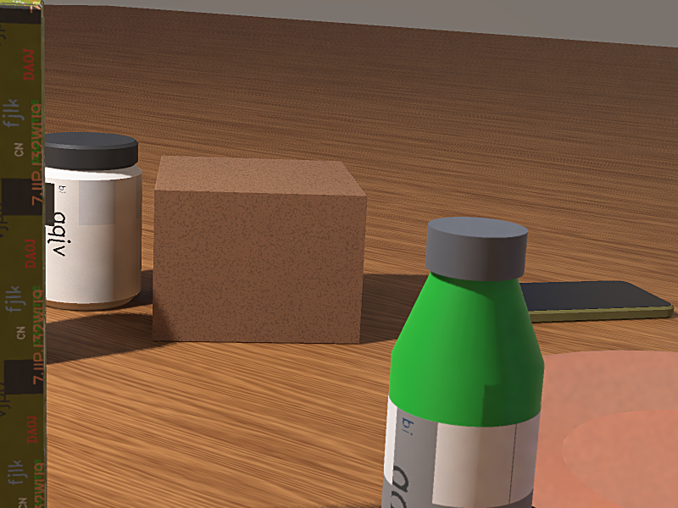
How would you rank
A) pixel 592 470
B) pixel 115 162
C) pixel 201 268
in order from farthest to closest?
pixel 115 162, pixel 201 268, pixel 592 470

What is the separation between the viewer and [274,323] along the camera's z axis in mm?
680

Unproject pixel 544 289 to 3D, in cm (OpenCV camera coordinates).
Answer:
(13.9, 2.4, 80.3)

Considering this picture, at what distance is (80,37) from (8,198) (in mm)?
3274

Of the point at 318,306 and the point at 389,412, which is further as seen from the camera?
the point at 318,306

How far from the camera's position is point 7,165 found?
0.337m

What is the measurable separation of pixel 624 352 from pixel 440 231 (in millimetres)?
323

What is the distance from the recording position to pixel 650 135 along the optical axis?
5.843ft

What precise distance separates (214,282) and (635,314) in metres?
0.281

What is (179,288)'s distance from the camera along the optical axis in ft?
2.196

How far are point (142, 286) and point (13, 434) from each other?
439mm

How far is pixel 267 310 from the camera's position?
67.8 centimetres

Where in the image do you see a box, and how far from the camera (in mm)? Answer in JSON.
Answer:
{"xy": [257, 251], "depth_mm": 670}

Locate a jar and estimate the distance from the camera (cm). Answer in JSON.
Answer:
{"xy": [92, 220], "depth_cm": 71.3}

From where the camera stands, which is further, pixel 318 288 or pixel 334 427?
pixel 318 288

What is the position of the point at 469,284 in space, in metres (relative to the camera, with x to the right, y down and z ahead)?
(0.038, 0.009, 0.348)

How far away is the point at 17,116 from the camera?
33.4 centimetres

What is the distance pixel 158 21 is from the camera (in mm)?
4822

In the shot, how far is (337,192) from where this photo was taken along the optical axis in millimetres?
671
